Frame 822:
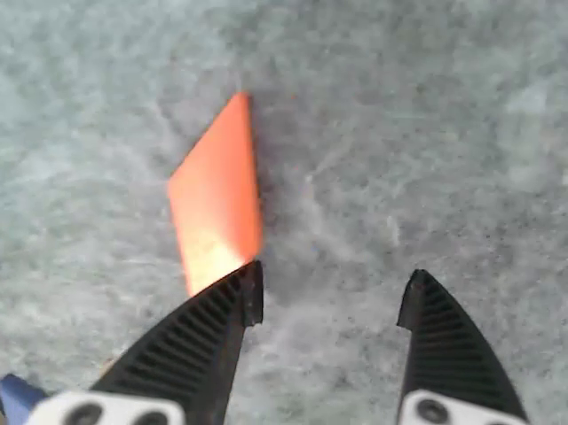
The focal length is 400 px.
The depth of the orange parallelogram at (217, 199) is 0.124 meters.
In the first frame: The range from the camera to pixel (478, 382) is 0.080 meters.
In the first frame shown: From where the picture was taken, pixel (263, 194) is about 0.126 meters away.
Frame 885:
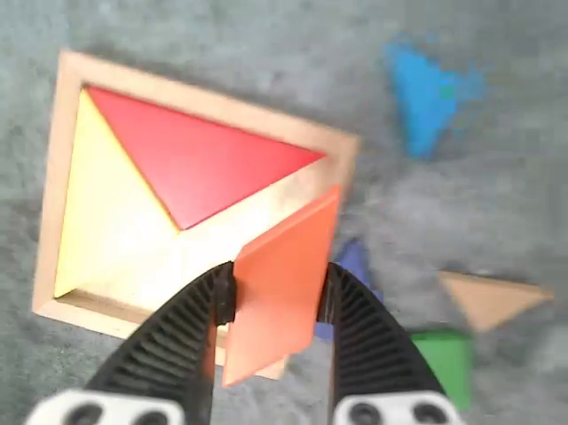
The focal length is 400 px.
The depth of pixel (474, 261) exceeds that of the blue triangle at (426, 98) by 0.026 meters.
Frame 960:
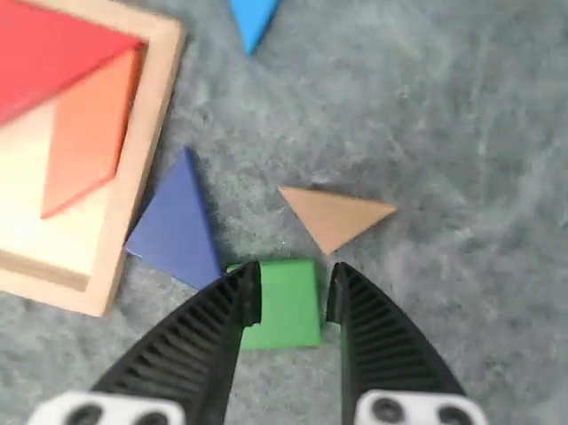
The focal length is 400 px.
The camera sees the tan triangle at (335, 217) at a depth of 0.162 meters.
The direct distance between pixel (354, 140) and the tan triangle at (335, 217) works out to 0.032 meters.
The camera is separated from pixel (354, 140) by 0.163 meters.
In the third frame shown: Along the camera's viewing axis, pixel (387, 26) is 0.156 meters out.
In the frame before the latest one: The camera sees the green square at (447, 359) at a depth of 0.186 meters.
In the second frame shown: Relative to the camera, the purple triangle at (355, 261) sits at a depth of 0.179 meters.
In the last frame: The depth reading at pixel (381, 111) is 0.161 meters.
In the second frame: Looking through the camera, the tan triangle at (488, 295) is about 0.178 meters away.
